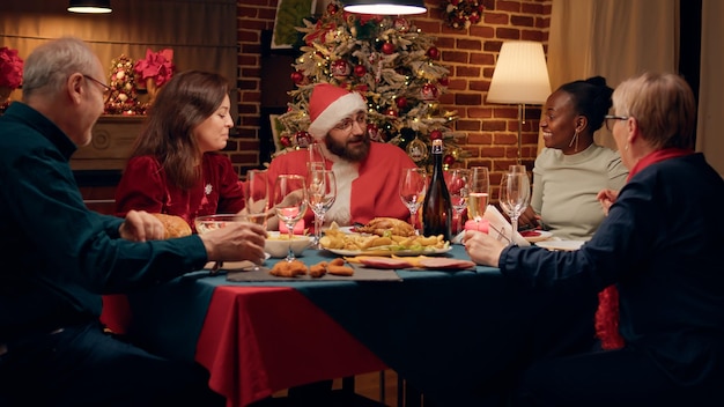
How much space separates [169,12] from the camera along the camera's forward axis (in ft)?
21.2

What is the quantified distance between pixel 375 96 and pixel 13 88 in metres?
2.41

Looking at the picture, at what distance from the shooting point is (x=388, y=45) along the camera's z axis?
5508mm

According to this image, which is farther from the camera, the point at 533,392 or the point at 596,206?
the point at 596,206

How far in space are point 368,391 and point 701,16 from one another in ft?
10.9

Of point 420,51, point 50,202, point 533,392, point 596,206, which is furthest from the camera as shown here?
point 420,51

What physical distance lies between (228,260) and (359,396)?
4.65 feet

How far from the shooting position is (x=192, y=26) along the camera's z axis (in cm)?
650

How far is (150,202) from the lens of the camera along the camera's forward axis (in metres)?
3.09

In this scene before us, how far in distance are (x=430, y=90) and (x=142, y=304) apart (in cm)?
345

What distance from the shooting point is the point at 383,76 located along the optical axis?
18.4 feet

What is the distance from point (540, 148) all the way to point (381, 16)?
1923mm

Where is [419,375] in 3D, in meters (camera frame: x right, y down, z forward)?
(0.15, 0.44, 2.36)

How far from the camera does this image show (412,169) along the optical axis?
2.84 m

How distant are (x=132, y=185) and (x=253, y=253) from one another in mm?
939

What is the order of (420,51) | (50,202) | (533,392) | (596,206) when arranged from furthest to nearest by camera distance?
(420,51)
(596,206)
(533,392)
(50,202)

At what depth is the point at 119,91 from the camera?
20.7 feet

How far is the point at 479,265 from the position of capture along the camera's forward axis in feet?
8.20

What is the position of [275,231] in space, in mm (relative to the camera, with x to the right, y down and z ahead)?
(-286, 94, 3033)

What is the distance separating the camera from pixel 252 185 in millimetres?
2619

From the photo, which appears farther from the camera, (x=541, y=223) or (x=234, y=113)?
(x=234, y=113)

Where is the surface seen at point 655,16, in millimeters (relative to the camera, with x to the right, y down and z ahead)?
(1881, -1198, 5859)

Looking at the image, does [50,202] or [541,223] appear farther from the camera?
[541,223]
